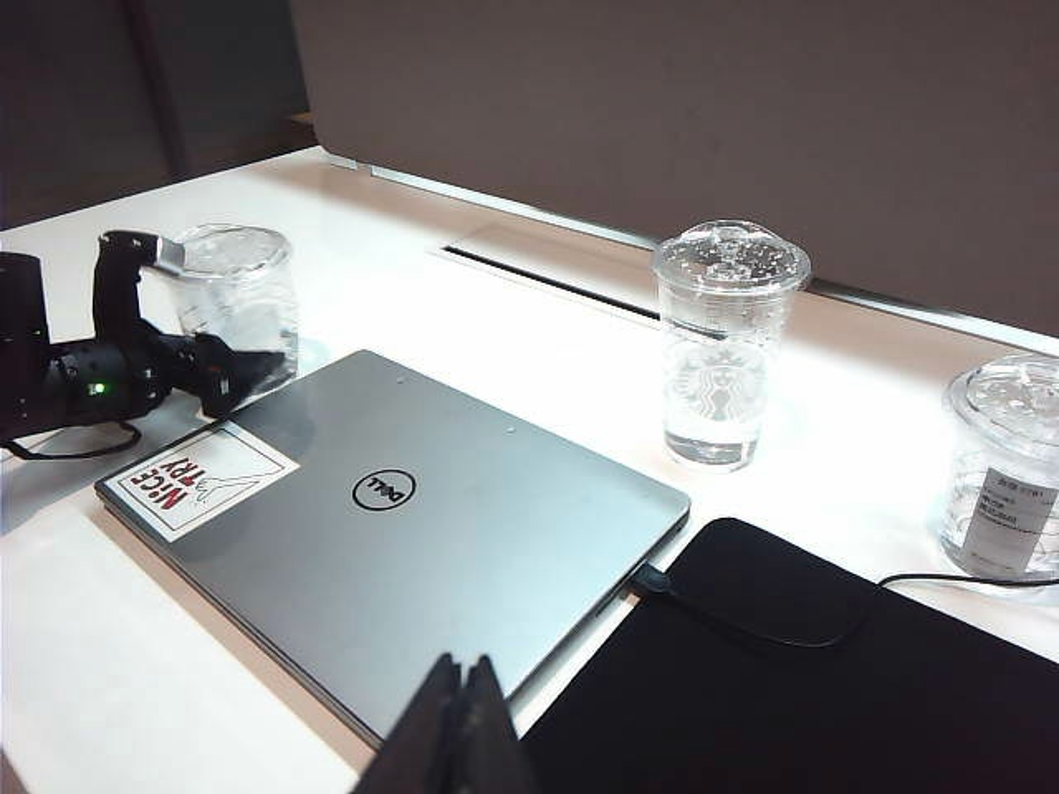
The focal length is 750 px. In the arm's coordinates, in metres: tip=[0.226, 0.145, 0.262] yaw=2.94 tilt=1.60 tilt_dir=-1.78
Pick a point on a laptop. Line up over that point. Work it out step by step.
Laptop: at (369, 516)
Where the gripper would land: below the image
Error right in the image ~ -0.103 m
Error up in the image ~ 0.303 m
Image right, in the arm's axes = (cos(yaw), sin(yaw)) = (cos(2.94), sin(2.94)) = (-0.980, 0.200)
Image up, in the arm's axes = (-sin(yaw), cos(yaw)) = (-0.200, -0.980)
Move = error right * image right + error up * image up = -0.103 * (-0.980, 0.200) + 0.303 * (-0.200, -0.980) = (0.040, -0.318) m
Target = tip + move = (0.226, 0.145) + (0.040, -0.318) = (0.266, -0.173) m
Distance to move = sqrt(0.040**2 + (-0.318)**2) = 0.321 m
Lined up before the move (within 0.02 m)? 0.321 >= 0.02, so no
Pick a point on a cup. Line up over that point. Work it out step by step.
Cup: at (730, 277)
Where the gripper would land: below the image
Error right in the image ~ 0.116 m
Error up in the image ~ 0.361 m
Image right, in the arm's axes = (cos(yaw), sin(yaw)) = (cos(2.94), sin(2.94)) = (-0.980, 0.200)
Image up, in the arm's axes = (-sin(yaw), cos(yaw)) = (-0.200, -0.980)
Move = error right * image right + error up * image up = 0.116 * (-0.980, 0.200) + 0.361 * (-0.200, -0.980) = (-0.186, -0.331) m
Target = tip + move = (0.226, 0.145) + (-0.186, -0.331) = (0.040, -0.186) m
Distance to move = sqrt((-0.186)**2 + (-0.331)**2) = 0.380 m
Lined up before the move (within 0.02 m)? 0.380 >= 0.02, so no
